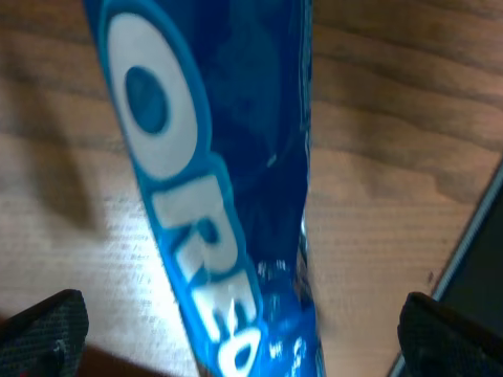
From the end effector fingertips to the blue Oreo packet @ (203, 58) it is 6.8 centimetres.
